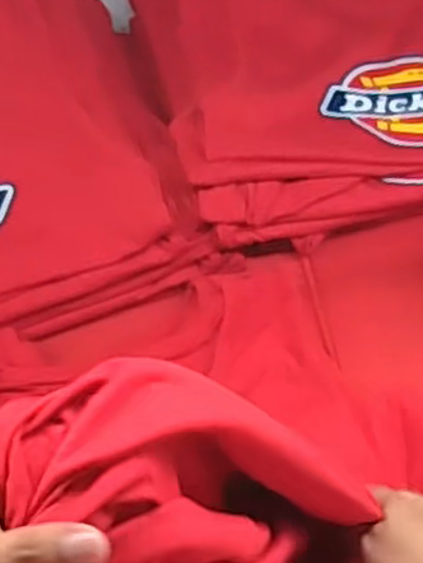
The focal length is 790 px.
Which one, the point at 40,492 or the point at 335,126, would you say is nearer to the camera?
the point at 40,492

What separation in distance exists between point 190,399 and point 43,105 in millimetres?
609

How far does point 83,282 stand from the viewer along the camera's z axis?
34.01 inches

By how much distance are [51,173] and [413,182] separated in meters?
0.399

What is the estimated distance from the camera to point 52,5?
3.126 ft

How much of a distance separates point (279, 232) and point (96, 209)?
198 millimetres

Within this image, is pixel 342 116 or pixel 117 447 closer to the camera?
pixel 117 447

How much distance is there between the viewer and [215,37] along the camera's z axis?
38.32 inches

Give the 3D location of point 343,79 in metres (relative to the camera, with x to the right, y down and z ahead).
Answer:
(0.155, -0.231, 0.973)

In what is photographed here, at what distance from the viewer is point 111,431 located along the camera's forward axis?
356mm

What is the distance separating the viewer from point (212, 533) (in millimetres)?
385

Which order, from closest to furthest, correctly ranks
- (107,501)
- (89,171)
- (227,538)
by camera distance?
(107,501)
(227,538)
(89,171)

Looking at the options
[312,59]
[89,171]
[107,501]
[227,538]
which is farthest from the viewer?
[312,59]

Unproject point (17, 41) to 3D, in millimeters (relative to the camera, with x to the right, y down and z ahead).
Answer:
(-204, -248, 921)

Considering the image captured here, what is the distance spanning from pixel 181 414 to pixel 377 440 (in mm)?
346

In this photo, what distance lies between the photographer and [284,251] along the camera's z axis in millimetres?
937

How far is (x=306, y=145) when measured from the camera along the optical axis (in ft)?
2.915

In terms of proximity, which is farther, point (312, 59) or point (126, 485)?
point (312, 59)

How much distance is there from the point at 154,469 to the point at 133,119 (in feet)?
2.004

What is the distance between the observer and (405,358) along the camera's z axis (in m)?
0.844

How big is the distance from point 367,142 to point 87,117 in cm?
30.7

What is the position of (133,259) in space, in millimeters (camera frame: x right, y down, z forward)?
(-82, -21, 864)

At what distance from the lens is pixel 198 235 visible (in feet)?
2.854
